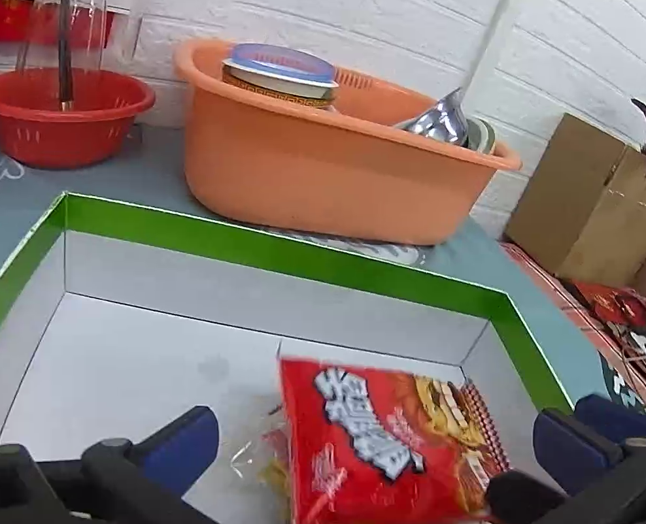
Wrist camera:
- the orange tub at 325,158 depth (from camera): 0.364 metres
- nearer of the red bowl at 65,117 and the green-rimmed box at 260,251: the green-rimmed box
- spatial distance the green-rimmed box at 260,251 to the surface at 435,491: 0.157 metres
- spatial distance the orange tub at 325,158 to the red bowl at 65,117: 0.219 metres
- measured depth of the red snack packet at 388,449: 0.176 metres
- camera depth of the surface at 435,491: 0.165 metres
